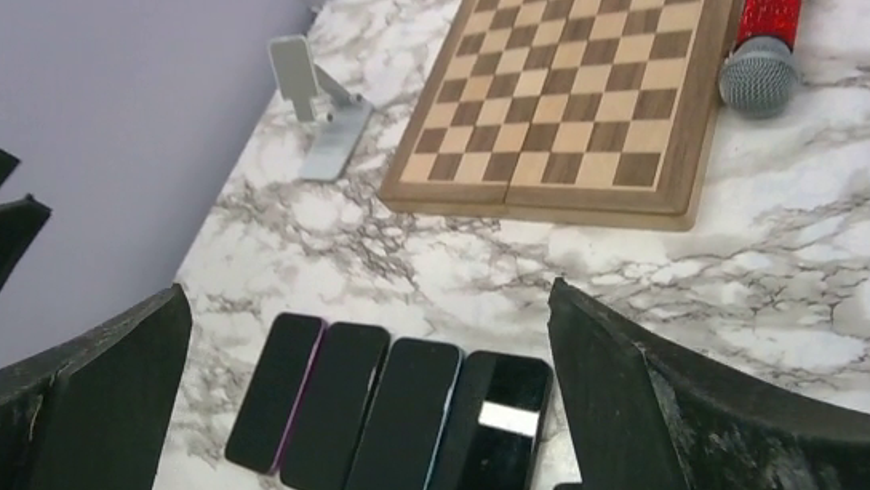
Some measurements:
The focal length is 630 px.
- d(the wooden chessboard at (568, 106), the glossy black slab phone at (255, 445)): 40.7 centimeters
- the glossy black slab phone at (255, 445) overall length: 14.2 centimeters
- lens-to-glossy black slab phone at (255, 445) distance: 56.1 centimeters
